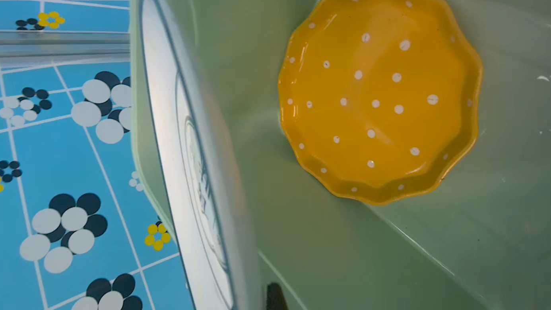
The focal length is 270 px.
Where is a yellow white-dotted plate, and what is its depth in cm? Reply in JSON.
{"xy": [379, 94], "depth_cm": 24.8}
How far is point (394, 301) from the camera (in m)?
0.22
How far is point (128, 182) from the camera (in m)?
0.49
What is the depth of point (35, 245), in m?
0.39
